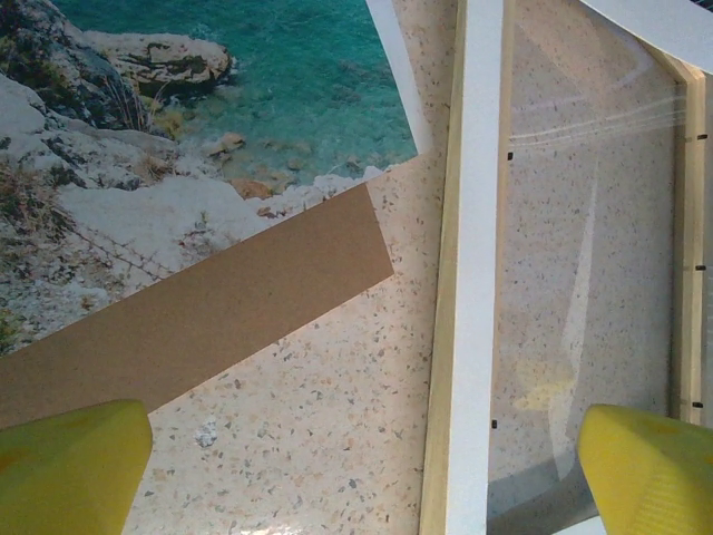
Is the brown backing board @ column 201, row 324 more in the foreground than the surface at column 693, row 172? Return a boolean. true
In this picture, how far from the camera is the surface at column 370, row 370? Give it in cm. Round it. ~19 centimetres
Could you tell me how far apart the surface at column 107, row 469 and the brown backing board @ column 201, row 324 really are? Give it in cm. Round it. ~7 centimetres
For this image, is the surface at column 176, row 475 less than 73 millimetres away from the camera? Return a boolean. false
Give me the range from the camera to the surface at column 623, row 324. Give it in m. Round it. ~0.35 metres
